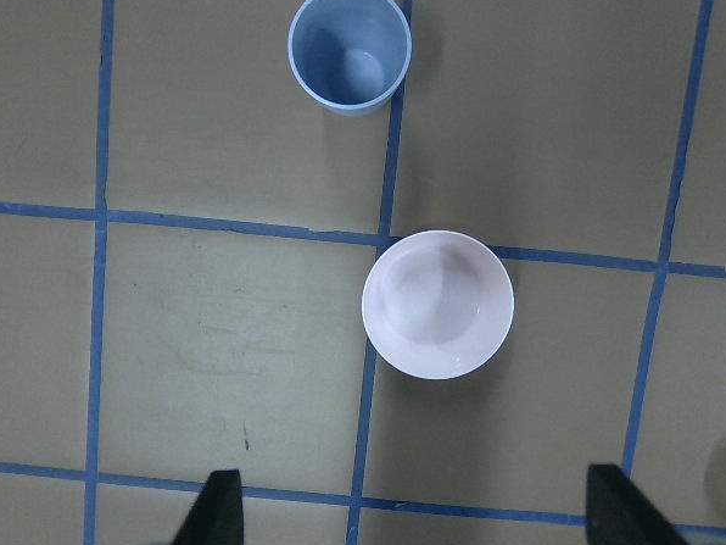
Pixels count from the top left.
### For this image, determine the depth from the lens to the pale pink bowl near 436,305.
The depth is 48.8 centimetres.

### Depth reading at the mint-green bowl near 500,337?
I don't see a mint-green bowl.

